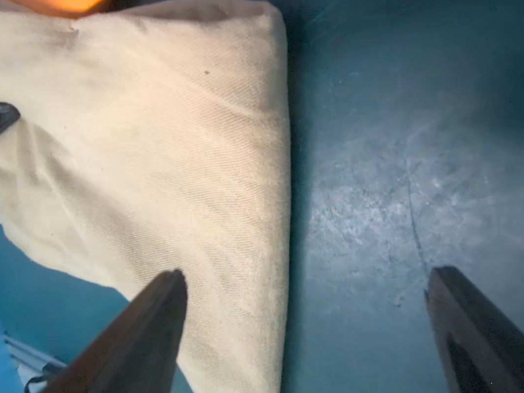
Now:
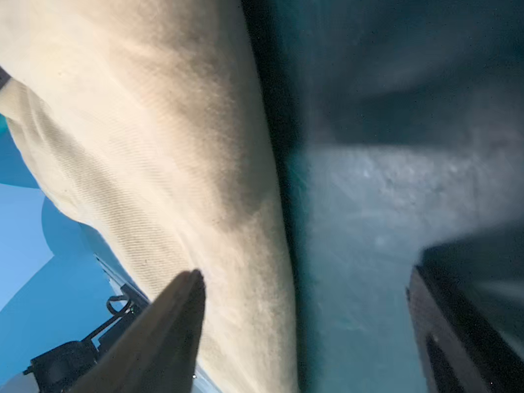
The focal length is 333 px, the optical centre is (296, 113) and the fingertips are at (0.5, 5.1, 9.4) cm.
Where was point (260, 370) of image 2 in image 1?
[261, 354]
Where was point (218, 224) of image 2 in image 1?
[257, 223]
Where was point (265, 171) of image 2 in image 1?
[288, 190]
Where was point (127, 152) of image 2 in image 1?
[171, 183]
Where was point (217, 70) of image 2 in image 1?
[277, 124]
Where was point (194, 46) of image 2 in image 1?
[271, 111]
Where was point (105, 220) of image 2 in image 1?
[115, 248]
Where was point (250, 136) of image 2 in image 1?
[285, 165]
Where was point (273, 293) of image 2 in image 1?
[279, 283]
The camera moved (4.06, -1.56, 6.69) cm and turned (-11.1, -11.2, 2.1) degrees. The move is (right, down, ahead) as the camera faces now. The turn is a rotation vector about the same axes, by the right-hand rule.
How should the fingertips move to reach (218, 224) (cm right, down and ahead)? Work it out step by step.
Same point in image 1: (257, 223)
Lens distortion: small
Corrected for the turn = (257, 223) rotated by (11.1, 11.2, -2.1) degrees = (326, 155)
Disparity in x = 326 - 218 = 108 px
Pixels from centre = 326 - 296 = 30 px
Depth = (focal length · move right - pixels from centre · move ahead) / disparity = (333 · 4.06 - 30 · 6.69) / 108 = (1351.98 - 200.7) / 108 = 1151.28 / 108 = 10.7 cm
Right of the camera ≈ -2.5 cm
Down from the camera ≈ 3.3 cm
Offset = (right, down, depth) - fingertips = (-2.5, 3.3, 10.7) - (0.5, 5.1, 9.4) = (-3.0, -1.8, 1.3) cm
If I closed now, would that point be between the fingertips? no
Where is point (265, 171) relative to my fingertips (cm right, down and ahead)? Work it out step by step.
Same point in image 1: (288, 190)
Lens distortion: small
Corrected for the turn = (288, 190) rotated by (11.1, 11.2, -2.1) degrees = (355, 124)
Disparity in x = 355 - 265 = 90 px
Pixels from centre = 355 - 296 = 59 px
Depth = (focal length · move right - pixels from centre · move ahead) / disparity = (333 · 4.06 - 59 · 6.69) / 90 = (1351.98 - 394.71) / 90 = 957.27 / 90 = 10.6 cm
Right of the camera = (x - centre x) · depth / focal length = (265 - 296) · 10.6 / 333 = -1.0 cm
Down from the camera = (y - centre y) · depth / focal length = (171 - 113) · 10.6 / 333 = 1.8 cm
Offset = (right, down, depth) - fingertips = (-1.0, 1.8, 10.6) - (0.5, 5.1, 9.4) = (-1.5, -3.3, 1.2) cm
If I closed now, would that point be between the fingertips? no
